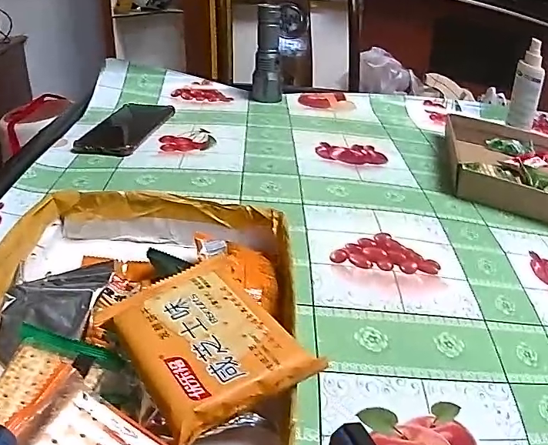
Straight-line distance, the white spray bottle at x=526, y=81 to the metal flashlight at x=268, y=55: 40.3 cm.
For the gold-rimmed tray at x=284, y=413 versus the white spray bottle at x=526, y=81, closer to the camera is the gold-rimmed tray.
The real-world distance between the brown cardboard box at x=489, y=182 and the black phone at x=122, y=127 is approximately 44.7 cm.
distance from the table at x=427, y=336 to the spot at pixel x=396, y=417 is roughly 7.7 cm
Weighing the brown cardboard box at x=489, y=182 against the orange biscuit pack at x=218, y=349 for camera distance, the nearer is the orange biscuit pack.
The depth at the metal flashlight at x=268, y=55 is 69.5 cm.
